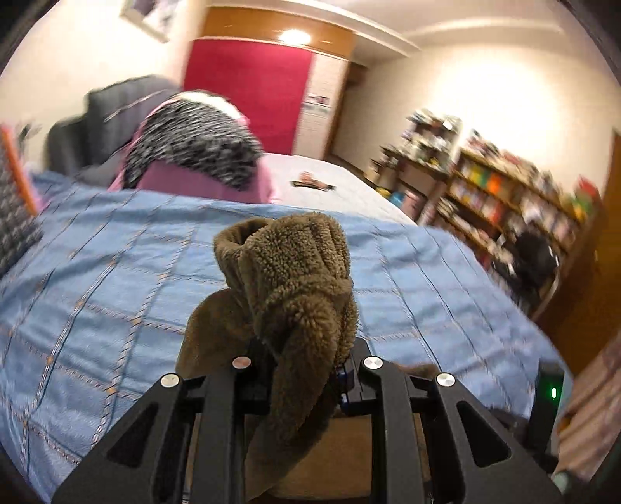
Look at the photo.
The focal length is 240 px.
<question>How far is the spot at <409, 90> from me, looking through this camera?</question>
<answer>3.10 metres.</answer>
<question>Does the spot at <358, 218> sit beyond the 1 metre mark from the camera?</question>
<answer>No.</answer>
<question>For this image, determine the depth of the spot at <479, 232>.</question>
<answer>2.02 metres.</answer>
<question>Estimate how far from the lens the spot at <373, 328> is.</question>
<answer>0.45 metres.</answer>
<question>What's the camera's distance to the spot at <278, 112>?</question>
<answer>2.99 metres.</answer>
<question>depth check: the spot at <387, 69> vs the spot at <468, 149>, which is farther</question>
<answer>The spot at <387, 69>.</answer>
<question>How far is it from the spot at <358, 218> over to the spot at <468, 149>?</question>
<answer>2.25 metres.</answer>
<question>dist the spot at <479, 232> to the spot at <387, 69>?</question>
<answer>3.91 metres.</answer>
